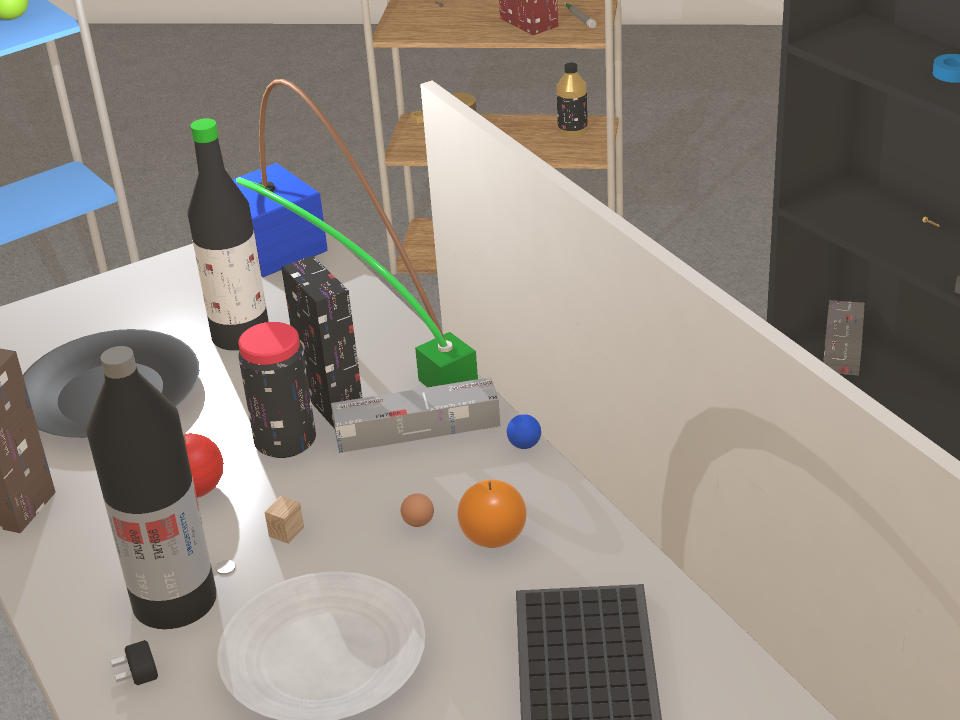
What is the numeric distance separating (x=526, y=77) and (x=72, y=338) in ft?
8.839

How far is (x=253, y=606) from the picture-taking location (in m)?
1.600

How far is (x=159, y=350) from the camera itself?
1.998 meters

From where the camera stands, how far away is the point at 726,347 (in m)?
1.818

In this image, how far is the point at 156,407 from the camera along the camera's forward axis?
4.873 ft

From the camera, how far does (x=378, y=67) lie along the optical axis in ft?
15.298

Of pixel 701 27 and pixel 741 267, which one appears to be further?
pixel 701 27

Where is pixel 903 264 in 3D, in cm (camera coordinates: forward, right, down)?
(250.2, 67.1, -15.1)

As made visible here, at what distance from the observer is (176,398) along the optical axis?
1.905 m

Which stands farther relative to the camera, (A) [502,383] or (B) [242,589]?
(A) [502,383]

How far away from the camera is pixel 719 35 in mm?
4702

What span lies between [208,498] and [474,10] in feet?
6.482

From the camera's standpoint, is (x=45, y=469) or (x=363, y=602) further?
(x=45, y=469)

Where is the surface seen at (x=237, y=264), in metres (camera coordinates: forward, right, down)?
(1.942, -0.298, -0.118)

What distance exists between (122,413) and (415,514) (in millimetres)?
363

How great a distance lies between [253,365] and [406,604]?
0.340m

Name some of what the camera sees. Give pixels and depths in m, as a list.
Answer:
- ball (417,510): 1.690 m
- box (323,333): 1.787 m

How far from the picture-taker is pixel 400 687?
1495 millimetres
